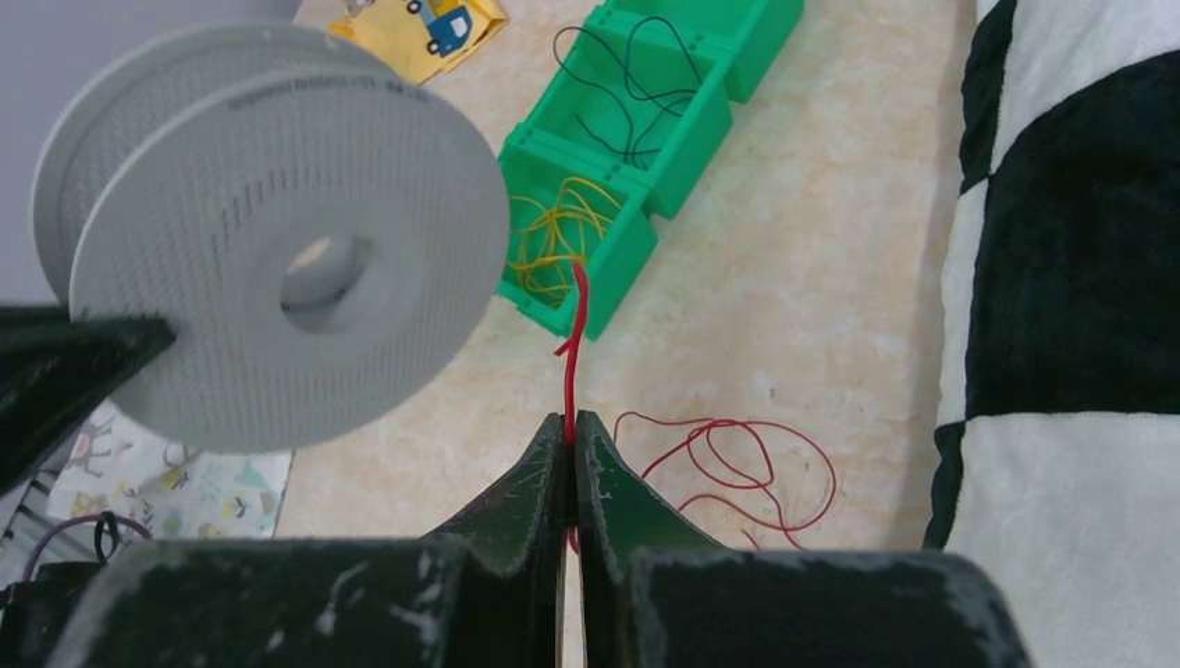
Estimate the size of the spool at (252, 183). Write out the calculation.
Real size ≈ 20.2 cm
Opposite edges: (173, 38), (379, 417)
Size in pixels = √((379 − 173)² + (417 − 38)²) = 431 px
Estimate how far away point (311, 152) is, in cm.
23.7
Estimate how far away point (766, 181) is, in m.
0.488
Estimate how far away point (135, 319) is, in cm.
22.5
